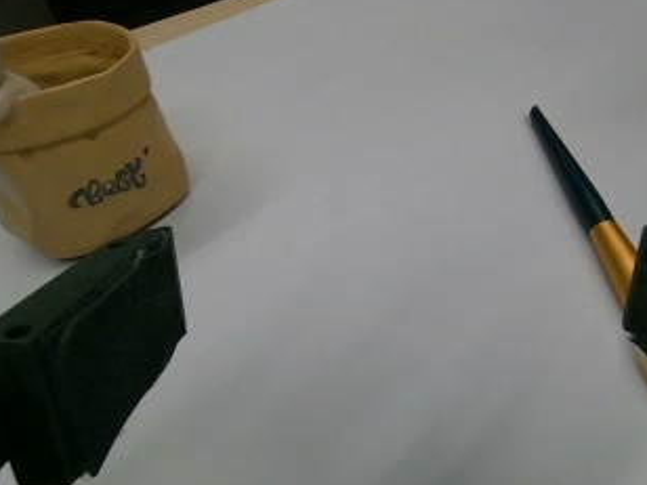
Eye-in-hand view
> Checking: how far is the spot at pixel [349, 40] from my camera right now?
359 millimetres
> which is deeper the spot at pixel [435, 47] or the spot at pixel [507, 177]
the spot at pixel [435, 47]
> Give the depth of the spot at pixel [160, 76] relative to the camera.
343 millimetres
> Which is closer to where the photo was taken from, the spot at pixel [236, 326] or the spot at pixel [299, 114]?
the spot at pixel [236, 326]
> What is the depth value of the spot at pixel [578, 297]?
180 millimetres
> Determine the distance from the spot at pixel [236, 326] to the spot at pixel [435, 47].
268 millimetres
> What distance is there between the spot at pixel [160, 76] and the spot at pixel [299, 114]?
121 millimetres
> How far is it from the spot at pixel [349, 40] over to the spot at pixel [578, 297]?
269 millimetres
